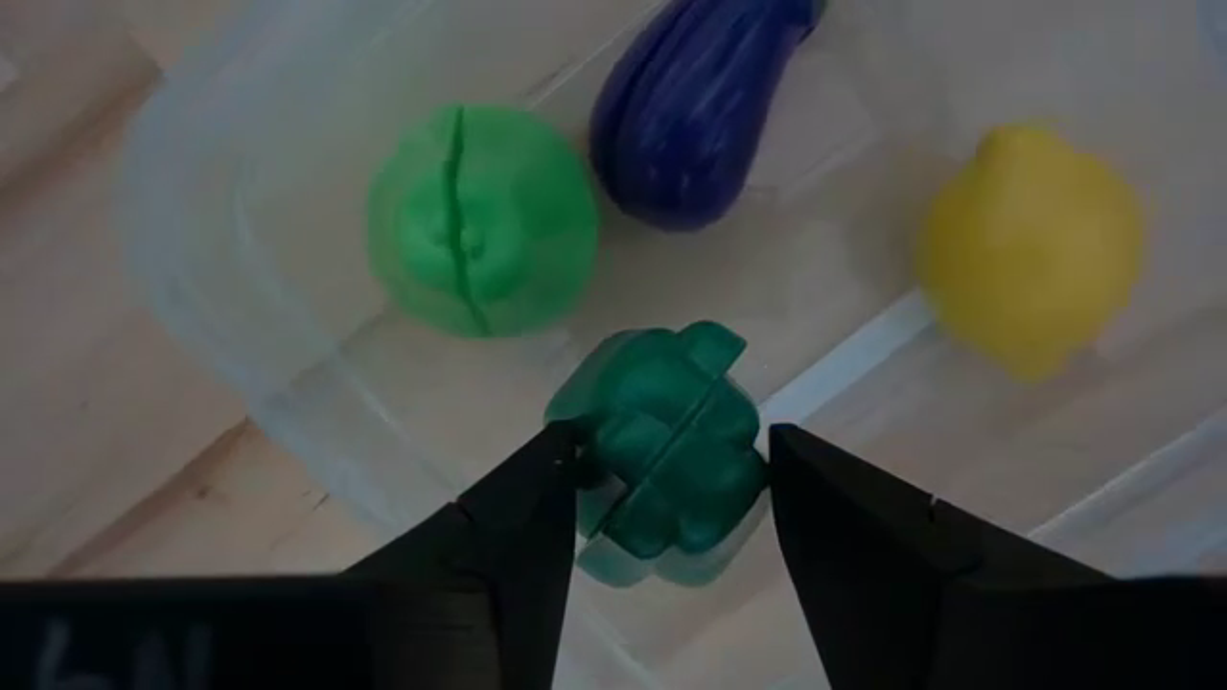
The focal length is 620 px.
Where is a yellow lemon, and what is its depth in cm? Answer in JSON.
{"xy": [1028, 259], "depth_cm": 12.7}
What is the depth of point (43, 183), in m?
0.150
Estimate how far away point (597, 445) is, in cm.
9.8
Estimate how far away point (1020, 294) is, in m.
0.130
